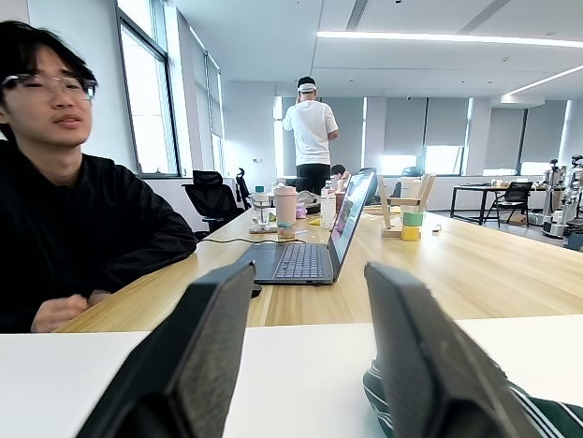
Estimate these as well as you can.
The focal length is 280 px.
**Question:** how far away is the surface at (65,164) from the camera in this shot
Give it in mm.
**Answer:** Around 592 mm.

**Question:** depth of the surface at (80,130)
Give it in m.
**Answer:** Close to 0.575 m.

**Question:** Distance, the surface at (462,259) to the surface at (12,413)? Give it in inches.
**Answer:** Around 29.6 in.

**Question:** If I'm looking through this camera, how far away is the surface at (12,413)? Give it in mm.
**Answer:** Its depth is about 224 mm.

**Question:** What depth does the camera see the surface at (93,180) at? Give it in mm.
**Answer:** Estimated at 646 mm.

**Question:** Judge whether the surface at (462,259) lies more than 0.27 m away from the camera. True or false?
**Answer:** True.

